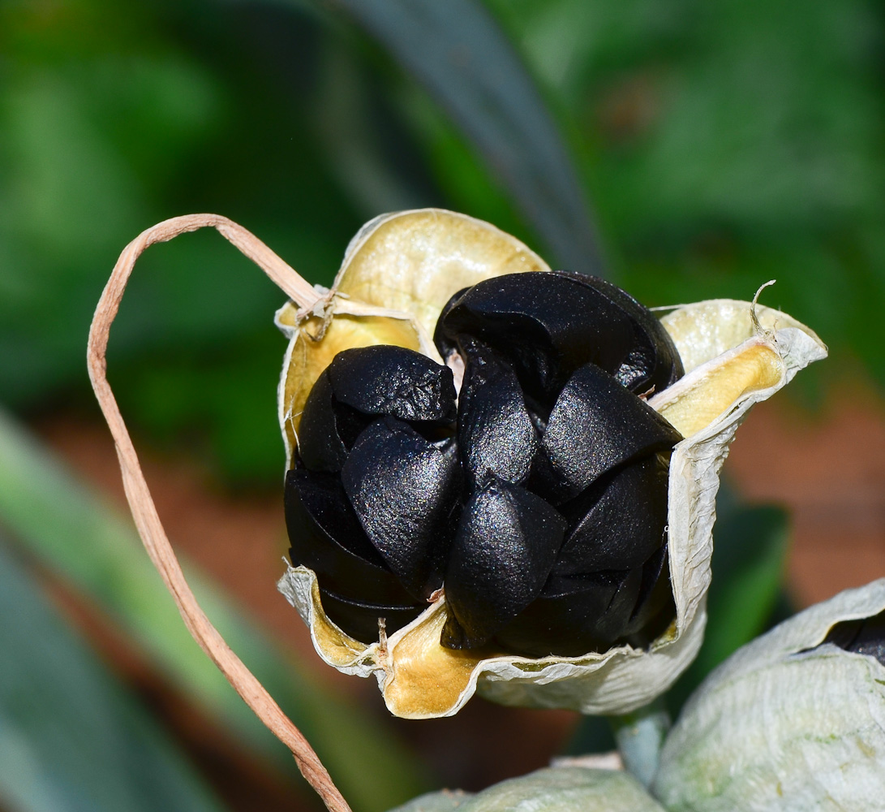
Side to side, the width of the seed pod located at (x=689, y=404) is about 4.1 cm.
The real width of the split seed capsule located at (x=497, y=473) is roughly 3.2 cm.
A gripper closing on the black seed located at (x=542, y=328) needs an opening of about 1.0 cm.
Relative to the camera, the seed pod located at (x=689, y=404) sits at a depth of 12.7 cm.
